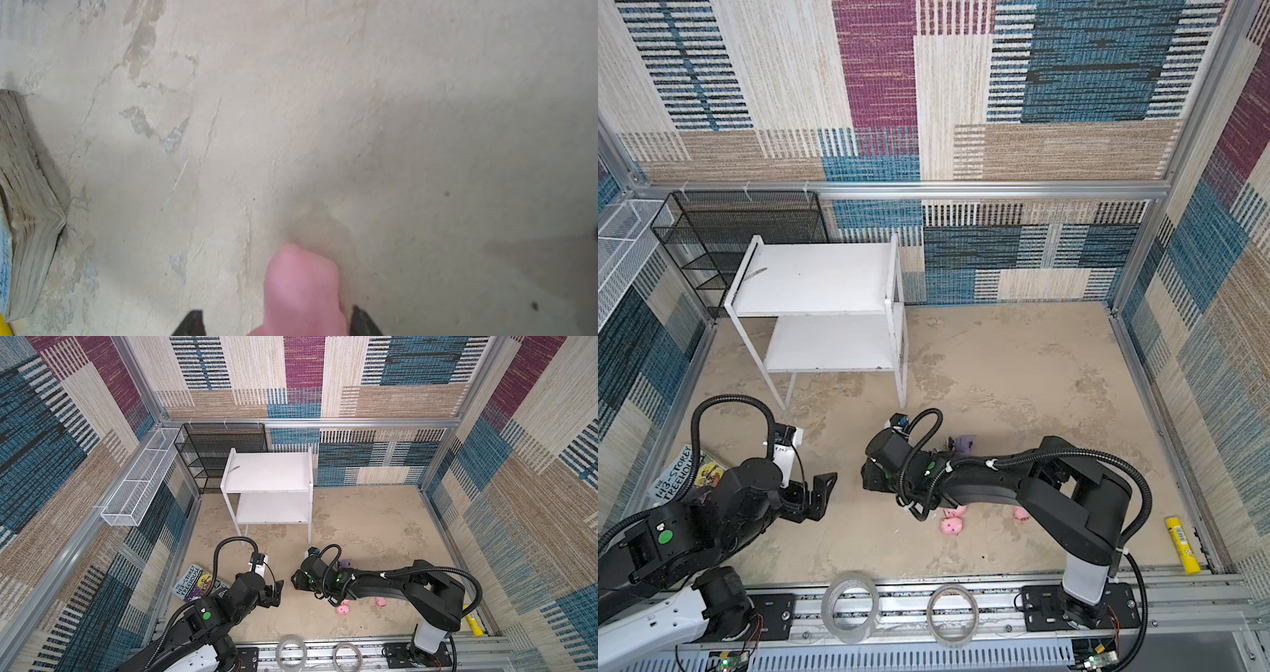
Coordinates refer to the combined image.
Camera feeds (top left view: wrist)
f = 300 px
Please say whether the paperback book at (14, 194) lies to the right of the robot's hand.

No

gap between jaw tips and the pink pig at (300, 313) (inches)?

Roughly 0.6 inches

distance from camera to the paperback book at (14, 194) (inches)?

Roughly 9.8 inches

